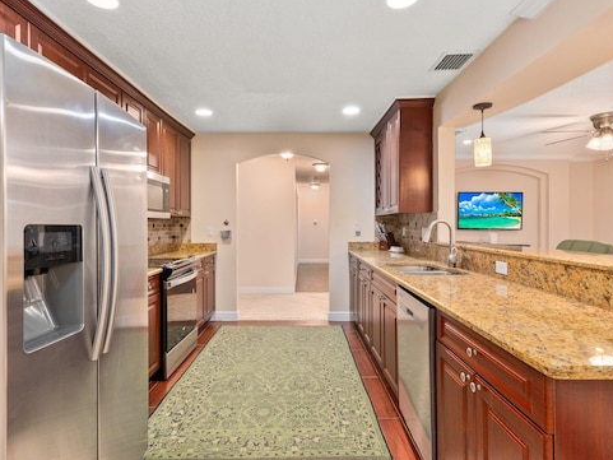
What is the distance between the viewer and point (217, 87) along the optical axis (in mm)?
2999

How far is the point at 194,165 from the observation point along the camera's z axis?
4.58 m

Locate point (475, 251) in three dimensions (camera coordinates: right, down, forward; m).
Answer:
(1.32, 0.17, 2.66)

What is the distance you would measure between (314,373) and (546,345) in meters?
2.14

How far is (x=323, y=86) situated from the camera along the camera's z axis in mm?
2971

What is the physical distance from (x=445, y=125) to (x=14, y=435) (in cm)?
350

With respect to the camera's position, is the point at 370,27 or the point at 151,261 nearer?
the point at 370,27

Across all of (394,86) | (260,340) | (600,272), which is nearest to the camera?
(600,272)

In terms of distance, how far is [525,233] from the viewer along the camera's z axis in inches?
275

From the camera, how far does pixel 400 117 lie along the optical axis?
11.1 feet

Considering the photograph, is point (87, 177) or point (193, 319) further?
point (193, 319)

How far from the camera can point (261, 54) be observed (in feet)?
7.88

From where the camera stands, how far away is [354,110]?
143 inches

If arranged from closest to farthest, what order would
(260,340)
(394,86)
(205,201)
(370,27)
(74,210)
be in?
1. (74,210)
2. (370,27)
3. (394,86)
4. (260,340)
5. (205,201)

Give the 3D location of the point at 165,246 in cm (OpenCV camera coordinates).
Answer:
(-179, 21, 424)

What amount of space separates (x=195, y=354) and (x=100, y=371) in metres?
2.09

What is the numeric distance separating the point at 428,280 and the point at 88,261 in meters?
1.89

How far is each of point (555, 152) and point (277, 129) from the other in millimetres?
5304

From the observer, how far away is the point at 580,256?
6.32 ft

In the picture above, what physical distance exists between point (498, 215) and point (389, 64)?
5.49m

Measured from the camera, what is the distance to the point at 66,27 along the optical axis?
2.05m

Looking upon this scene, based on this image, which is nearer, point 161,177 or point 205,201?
point 161,177

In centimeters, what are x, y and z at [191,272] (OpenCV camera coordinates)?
(-115, 42, 336)
